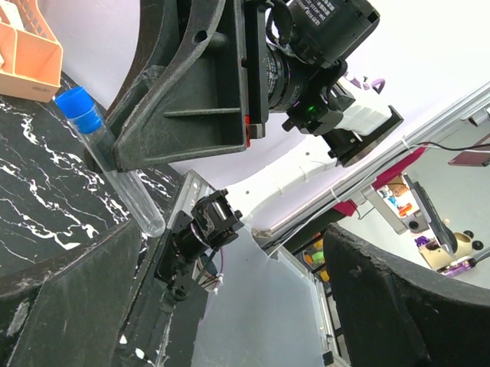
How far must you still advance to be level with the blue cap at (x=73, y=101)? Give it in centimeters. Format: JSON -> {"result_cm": 2.6}
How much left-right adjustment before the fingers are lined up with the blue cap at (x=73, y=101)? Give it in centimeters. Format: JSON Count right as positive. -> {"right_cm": -6.1}
